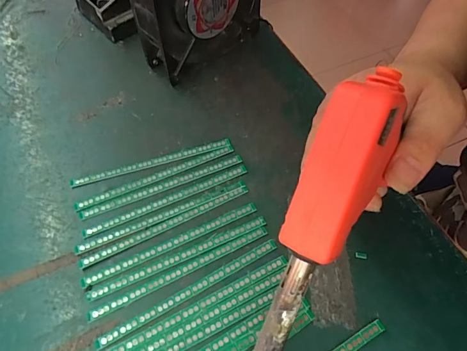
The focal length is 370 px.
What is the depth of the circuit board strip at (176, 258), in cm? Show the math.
Edge pixels: (86, 297), (265, 220)
Actual size ≈ 13.9 cm
Size in the image = √((265 - 86)² + (297 - 220)²) = 195 px
Distance = focal length · actual size / size in the image = 370 · 13.9 / 195 = 26.4 cm
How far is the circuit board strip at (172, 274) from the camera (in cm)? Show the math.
Edge pixels: (88, 317), (265, 228)
Actual size ≈ 13.8 cm
Size in the image = √((265 - 88)² + (317 - 228)²) = 198 px
Distance = focal length · actual size / size in the image = 370 · 13.8 / 198 = 25.8 cm
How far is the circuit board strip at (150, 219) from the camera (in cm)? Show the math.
Edge pixels: (75, 251), (244, 184)
Actual size ≈ 13.9 cm
Size in the image = √((244 - 75)² + (251 - 184)²) = 182 px
Distance = focal length · actual size / size in the image = 370 · 13.9 / 182 = 28.3 cm
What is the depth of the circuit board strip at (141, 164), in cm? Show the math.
Edge pixels: (70, 185), (230, 142)
Actual size ≈ 13.9 cm
Size in the image = √((230 - 70)² + (185 - 142)²) = 166 px
Distance = focal length · actual size / size in the image = 370 · 13.9 / 166 = 31.0 cm
